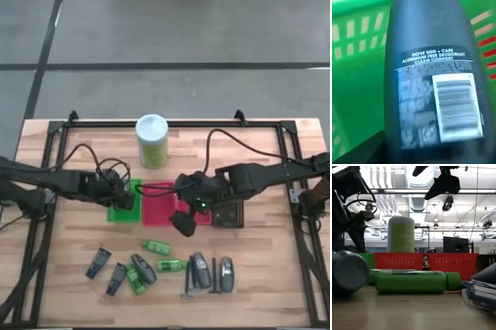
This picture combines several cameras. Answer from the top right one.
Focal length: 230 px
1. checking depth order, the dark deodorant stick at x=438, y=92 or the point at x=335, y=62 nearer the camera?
The dark deodorant stick at x=438, y=92.
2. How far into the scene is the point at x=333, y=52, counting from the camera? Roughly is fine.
13 cm.
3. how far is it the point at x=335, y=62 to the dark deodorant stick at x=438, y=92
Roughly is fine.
8 cm.
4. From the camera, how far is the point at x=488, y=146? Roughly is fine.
8 cm.
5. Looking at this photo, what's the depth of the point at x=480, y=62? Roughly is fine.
9 cm.
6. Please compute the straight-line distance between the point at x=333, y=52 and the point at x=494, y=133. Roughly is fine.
9 cm.
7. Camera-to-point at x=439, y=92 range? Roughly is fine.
7 cm.
